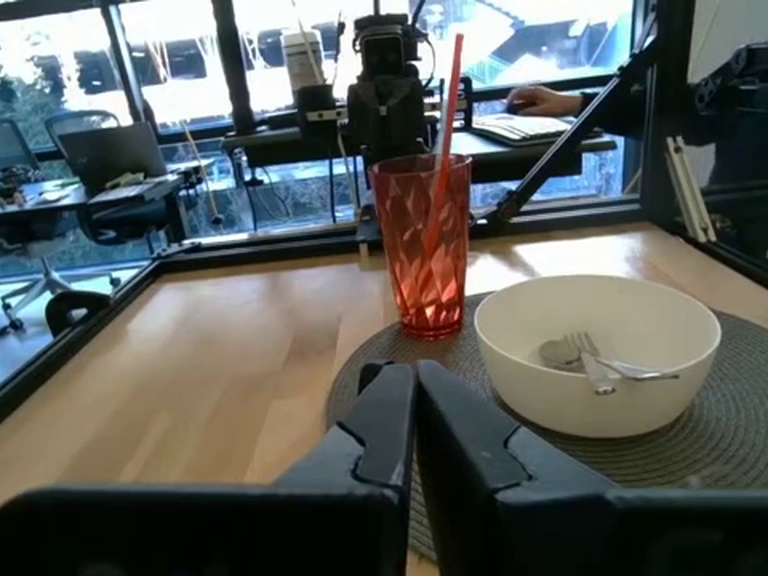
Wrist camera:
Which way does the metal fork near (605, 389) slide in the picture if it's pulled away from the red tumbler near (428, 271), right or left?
right

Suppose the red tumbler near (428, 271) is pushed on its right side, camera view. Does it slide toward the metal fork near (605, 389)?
no

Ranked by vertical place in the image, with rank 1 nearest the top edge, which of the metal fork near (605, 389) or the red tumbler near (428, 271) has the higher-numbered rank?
the metal fork

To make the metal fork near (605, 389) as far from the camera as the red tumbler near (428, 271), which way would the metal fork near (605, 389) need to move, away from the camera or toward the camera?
away from the camera

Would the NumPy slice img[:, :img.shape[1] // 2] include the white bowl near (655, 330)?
no

